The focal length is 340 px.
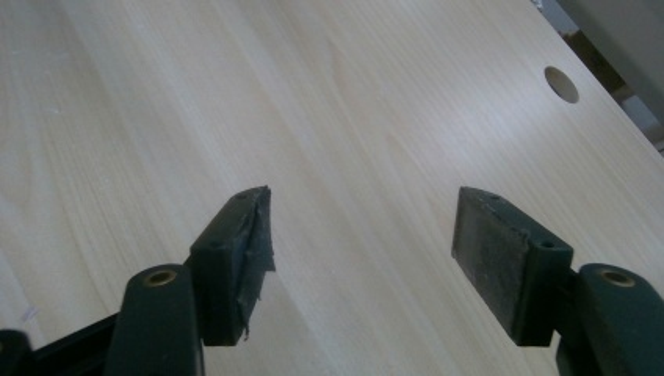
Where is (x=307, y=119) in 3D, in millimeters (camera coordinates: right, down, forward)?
(-15, -43, 216)

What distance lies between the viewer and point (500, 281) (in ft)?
0.251

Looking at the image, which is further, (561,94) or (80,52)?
(561,94)

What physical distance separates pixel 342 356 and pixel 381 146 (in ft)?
0.430

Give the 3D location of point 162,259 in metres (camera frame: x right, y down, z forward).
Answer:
(-0.076, 0.032, 0.152)

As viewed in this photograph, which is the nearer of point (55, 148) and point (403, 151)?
point (55, 148)

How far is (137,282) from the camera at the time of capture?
0.065 metres

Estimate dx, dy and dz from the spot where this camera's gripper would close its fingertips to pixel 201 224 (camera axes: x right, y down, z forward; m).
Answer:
(-0.072, 0.011, 0.053)

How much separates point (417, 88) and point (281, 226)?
16.5 cm

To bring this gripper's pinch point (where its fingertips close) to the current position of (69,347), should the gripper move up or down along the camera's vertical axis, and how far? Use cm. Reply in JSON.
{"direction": "down", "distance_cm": 2.2}

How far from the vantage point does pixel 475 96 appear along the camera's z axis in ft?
0.979

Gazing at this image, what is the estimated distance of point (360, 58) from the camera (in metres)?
0.259

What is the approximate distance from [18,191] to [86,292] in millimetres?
52

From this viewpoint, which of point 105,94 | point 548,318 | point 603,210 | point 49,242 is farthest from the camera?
point 603,210

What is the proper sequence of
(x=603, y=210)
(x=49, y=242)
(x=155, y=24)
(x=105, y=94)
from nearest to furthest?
(x=49, y=242) → (x=105, y=94) → (x=155, y=24) → (x=603, y=210)

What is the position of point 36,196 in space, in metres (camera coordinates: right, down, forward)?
(-0.125, 0.004, 0.143)

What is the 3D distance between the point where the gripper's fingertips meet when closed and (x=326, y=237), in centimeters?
7.9

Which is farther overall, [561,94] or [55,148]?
[561,94]

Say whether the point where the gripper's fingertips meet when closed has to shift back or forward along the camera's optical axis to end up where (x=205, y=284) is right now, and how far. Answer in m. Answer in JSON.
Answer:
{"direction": "back", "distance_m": 0.041}

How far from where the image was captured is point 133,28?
0.194 metres

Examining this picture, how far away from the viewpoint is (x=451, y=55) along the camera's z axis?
12.22 inches

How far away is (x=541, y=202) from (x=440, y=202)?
10.5 centimetres

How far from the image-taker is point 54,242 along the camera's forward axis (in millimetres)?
139

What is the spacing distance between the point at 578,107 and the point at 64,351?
457 millimetres

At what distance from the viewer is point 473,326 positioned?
0.662 ft

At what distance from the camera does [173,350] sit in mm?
51

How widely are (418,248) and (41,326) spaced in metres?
0.183
